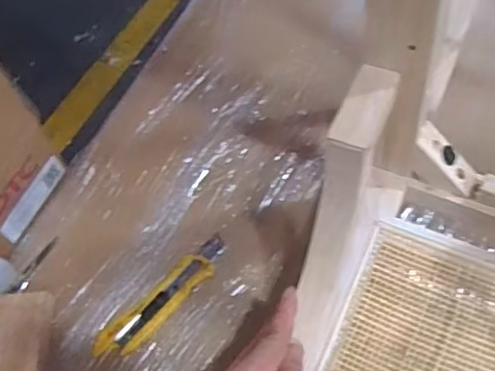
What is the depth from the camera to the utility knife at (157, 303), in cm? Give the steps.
Edge pixels: (94, 356), (224, 242)
True size across the view ≈ 17.1 cm
Size in the image = √((224 − 94)² + (356 − 242)²) = 173 px
Focal length ≈ 580 px
Distance = focal length × true size / size in the image = 580 × 17.1 / 173 = 57.3 cm
